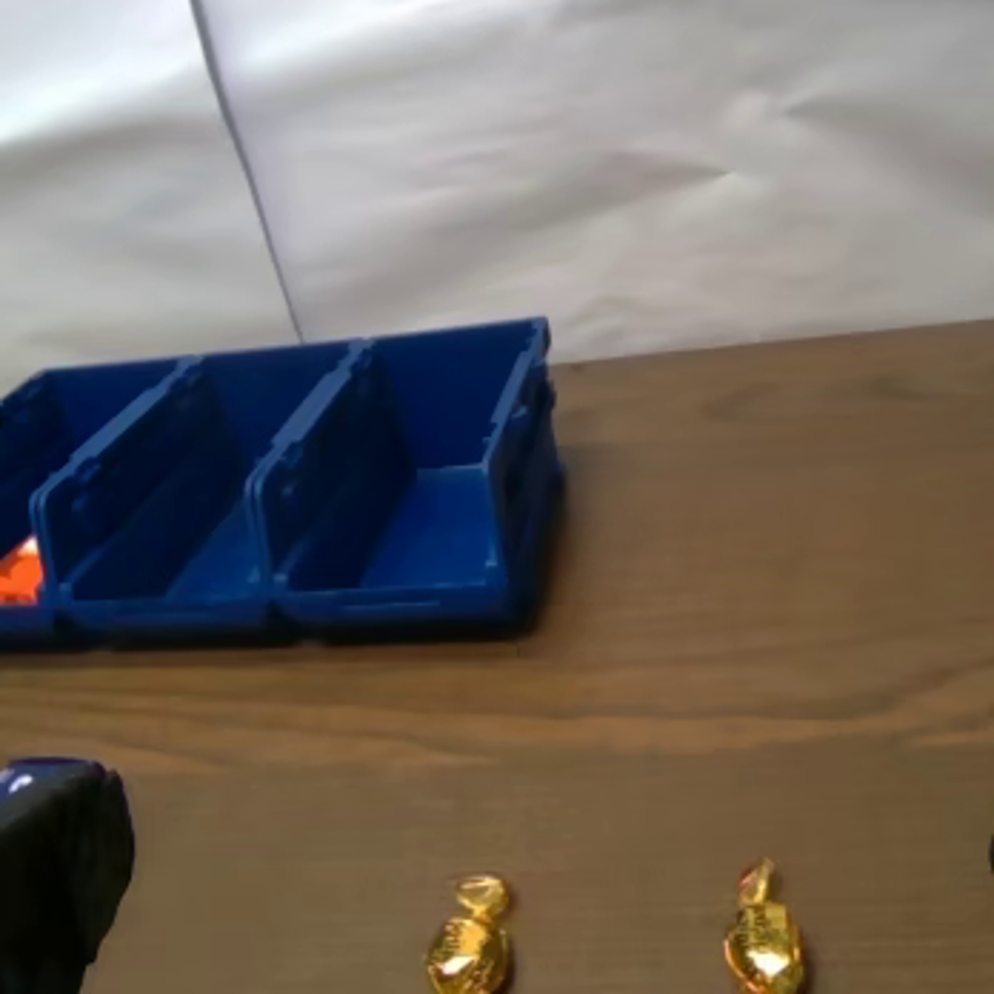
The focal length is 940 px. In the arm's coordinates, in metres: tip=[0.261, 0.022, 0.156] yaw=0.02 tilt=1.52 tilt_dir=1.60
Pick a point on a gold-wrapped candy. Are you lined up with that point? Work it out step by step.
Gold-wrapped candy: at (764, 949)
Spot straight below the gripper: below the picture
Offset right in the picture ≈ 0.023 m
Offset up in the picture ≈ 0.077 m
Picture right, in the arm's axes = (cos(yaw), sin(yaw)) = (cos(0.02), sin(0.02)) = (1.000, 0.020)
Picture up, in the arm's axes = (-sin(yaw), cos(yaw)) = (-0.020, 1.000)
Move = offset right · picture right + offset up · picture up = 0.023 · (1.000, 0.020) + 0.077 · (-0.020, 1.000) = (0.021, 0.077) m
Goal = tip + move = (0.261, 0.022) + (0.021, 0.077) = (0.282, 0.099) m
Distance to move = √(0.021² + 0.077²) = 0.080 m
Lined up (within 0.02 m)? 0.080 ≥ 0.02, so no
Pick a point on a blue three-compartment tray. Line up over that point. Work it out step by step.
Blue three-compartment tray: at (281, 489)
Spot straight below the gripper: below the picture
Offset right in the picture ≈ -0.141 m
Offset up in the picture ≈ 0.252 m
Picture right, in the arm's axes = (cos(yaw), sin(yaw)) = (cos(0.02), sin(0.02)) = (1.000, 0.020)
Picture up, in the arm's axes = (-sin(yaw), cos(yaw)) = (-0.020, 1.000)
Move = offset right · picture right + offset up · picture up = -0.141 · (1.000, 0.020) + 0.252 · (-0.020, 1.000) = (-0.146, 0.249) m
Goal = tip + move = (0.261, 0.022) + (-0.146, 0.249) = (0.115, 0.271) m
Distance to move = √((-0.146)² + 0.249²) = 0.289 m
Lined up already (within 0.02 m)? 0.289 ≥ 0.02, so no
